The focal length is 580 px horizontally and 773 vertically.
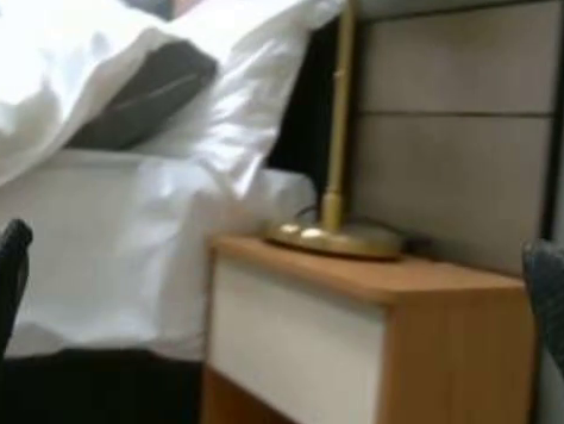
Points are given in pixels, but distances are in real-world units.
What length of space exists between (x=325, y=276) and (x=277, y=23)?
17.73 inches

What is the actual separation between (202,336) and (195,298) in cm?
4.8

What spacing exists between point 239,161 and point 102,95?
0.779 ft

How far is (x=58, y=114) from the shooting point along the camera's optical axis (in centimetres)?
68.7

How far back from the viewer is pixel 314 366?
0.69m

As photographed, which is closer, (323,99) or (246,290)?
(246,290)

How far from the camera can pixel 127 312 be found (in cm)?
76.7

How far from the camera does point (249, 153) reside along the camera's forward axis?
0.94 m

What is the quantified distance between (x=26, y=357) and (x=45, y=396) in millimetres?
53

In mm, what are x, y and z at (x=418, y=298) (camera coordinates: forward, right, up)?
(622, 144, -70)

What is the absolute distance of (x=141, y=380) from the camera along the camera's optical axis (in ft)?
2.71

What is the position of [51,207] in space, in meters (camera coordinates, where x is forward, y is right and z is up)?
(0.695, -0.285, 0.004)

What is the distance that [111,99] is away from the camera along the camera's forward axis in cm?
79.3

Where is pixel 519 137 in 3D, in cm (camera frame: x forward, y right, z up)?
(83.6, 33.0, 7.6)

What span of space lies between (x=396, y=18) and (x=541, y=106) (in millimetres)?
269

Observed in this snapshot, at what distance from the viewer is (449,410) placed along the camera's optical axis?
2.210 feet

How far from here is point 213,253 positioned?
86.0cm

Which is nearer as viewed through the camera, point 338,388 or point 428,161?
point 338,388

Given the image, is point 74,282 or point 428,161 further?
point 428,161

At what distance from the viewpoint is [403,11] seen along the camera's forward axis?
97.5 cm

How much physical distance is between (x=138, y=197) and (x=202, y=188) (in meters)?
0.10
